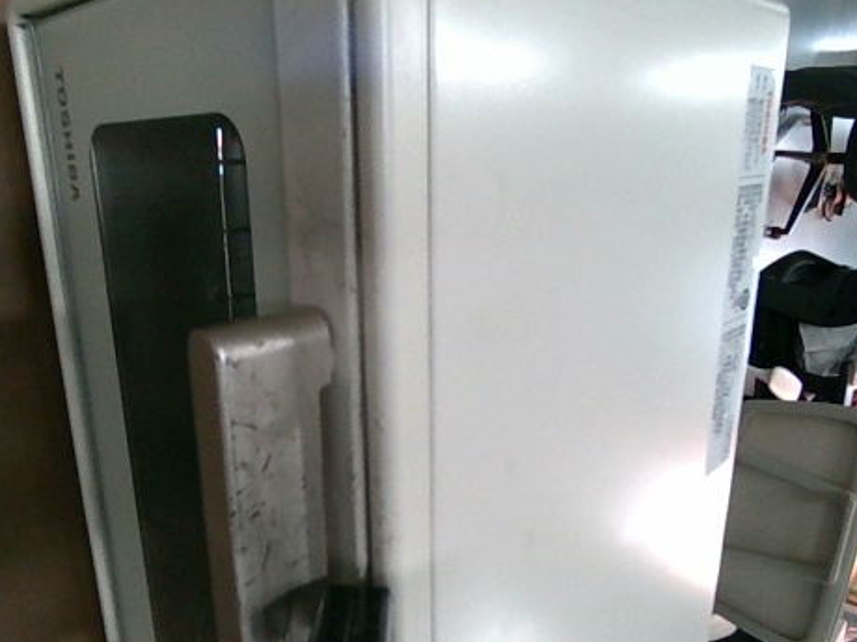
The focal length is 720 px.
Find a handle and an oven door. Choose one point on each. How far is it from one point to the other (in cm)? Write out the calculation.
Handle: at (263, 460), depth ~ 14.3 cm
Oven door: at (161, 371), depth ~ 21.8 cm
Offset across the image ~ 5.0 cm
Depth offset = 21.8 - 14.3 = 7.5 cm
Straight-line distance = sqrt(offset across the image**2 + depth offset**2) = sqrt(5.0**2 + 7.5**2) = 9.0 cm
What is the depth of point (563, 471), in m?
0.197
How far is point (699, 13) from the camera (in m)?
0.201
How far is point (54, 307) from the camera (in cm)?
26.0
